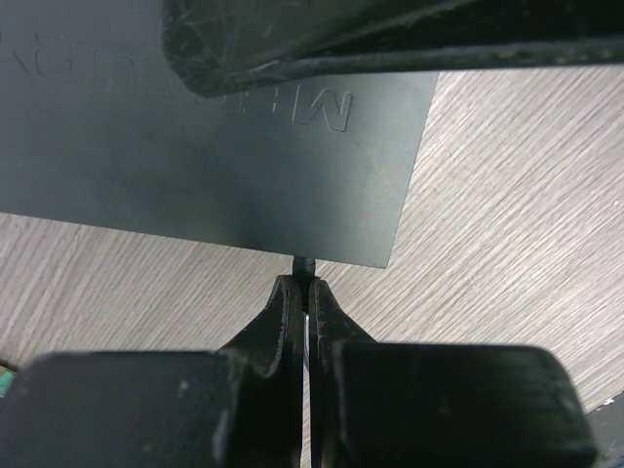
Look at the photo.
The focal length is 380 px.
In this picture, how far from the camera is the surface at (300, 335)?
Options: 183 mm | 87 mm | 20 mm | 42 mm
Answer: 87 mm
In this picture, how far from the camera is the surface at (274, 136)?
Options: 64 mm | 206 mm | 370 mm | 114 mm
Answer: 114 mm
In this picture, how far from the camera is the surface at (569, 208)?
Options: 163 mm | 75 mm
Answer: 163 mm
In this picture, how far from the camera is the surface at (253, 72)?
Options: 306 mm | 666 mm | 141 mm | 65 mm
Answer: 65 mm
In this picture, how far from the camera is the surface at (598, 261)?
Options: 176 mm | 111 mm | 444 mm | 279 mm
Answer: 176 mm
